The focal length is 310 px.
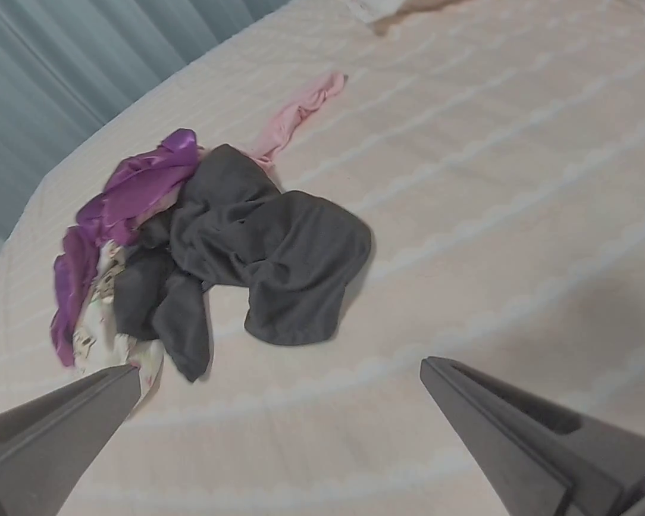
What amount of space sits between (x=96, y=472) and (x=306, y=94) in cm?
57.6

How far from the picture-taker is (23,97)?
3.365ft

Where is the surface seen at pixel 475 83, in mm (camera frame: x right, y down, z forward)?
(196, -205, 328)

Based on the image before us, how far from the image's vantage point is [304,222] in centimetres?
30.0

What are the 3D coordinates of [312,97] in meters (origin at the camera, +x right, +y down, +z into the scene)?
(-0.009, -0.236, 0.421)

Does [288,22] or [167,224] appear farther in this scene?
[288,22]

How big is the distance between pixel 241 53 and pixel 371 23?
1.365ft

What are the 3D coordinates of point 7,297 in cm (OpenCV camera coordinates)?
(-86.9, 14.9, 59.7)

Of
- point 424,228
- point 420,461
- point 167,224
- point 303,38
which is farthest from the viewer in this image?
point 303,38

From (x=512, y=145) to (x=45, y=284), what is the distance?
2.835ft

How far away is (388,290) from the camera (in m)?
0.260

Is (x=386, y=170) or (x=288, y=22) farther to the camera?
(x=288, y=22)

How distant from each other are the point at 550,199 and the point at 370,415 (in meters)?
0.227

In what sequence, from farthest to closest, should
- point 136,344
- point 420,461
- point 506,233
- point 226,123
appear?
point 226,123 → point 136,344 → point 506,233 → point 420,461

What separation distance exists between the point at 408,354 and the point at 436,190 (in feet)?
0.498

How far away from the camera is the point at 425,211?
11.05 inches

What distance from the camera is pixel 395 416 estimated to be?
0.690ft

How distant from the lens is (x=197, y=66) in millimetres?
871

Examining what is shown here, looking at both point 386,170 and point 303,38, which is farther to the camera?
point 303,38

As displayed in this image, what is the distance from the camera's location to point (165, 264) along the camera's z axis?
338 millimetres

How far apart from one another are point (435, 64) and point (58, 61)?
169.9 centimetres

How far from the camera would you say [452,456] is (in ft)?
0.602

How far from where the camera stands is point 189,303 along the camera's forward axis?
0.317 m
